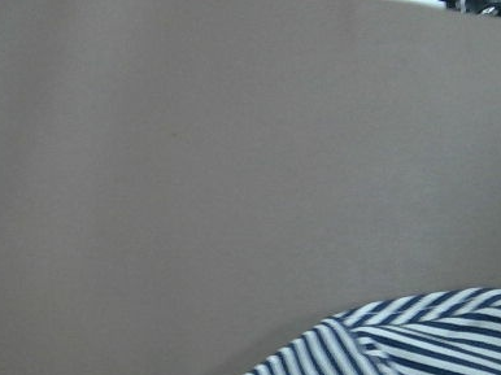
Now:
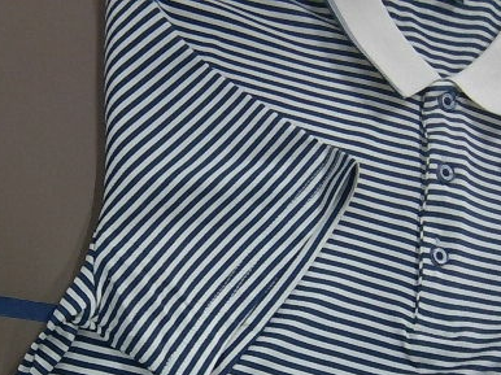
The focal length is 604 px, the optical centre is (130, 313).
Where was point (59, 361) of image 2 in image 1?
out of view
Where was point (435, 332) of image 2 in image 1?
out of view
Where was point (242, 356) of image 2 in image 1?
out of view
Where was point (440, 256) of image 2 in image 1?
out of view
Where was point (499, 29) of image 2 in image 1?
out of view
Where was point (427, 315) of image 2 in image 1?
out of view
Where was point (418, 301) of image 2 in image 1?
out of view
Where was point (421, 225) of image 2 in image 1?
out of view
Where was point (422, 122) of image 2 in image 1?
out of view
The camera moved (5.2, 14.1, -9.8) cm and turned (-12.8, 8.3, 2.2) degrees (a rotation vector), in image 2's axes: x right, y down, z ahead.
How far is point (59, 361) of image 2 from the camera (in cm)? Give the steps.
Match in image 1: out of view, so can't triangulate
Depth by eye: about 30.4 cm
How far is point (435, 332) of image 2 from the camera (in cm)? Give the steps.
Match in image 1: out of view, so can't triangulate
Depth by eye: about 33.5 cm
